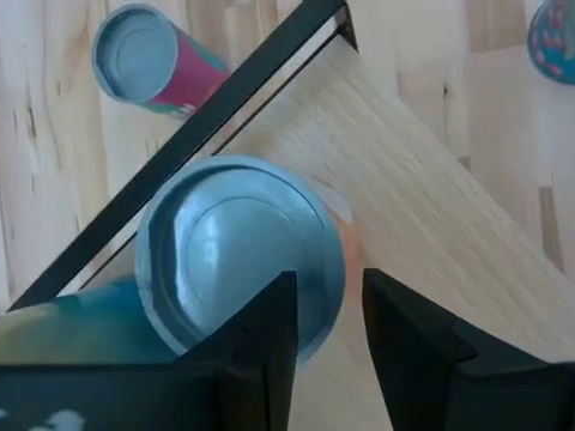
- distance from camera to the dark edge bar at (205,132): 13.8 cm
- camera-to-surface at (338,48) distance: 15.8 cm
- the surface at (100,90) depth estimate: 36.2 cm
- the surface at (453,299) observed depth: 14.9 cm
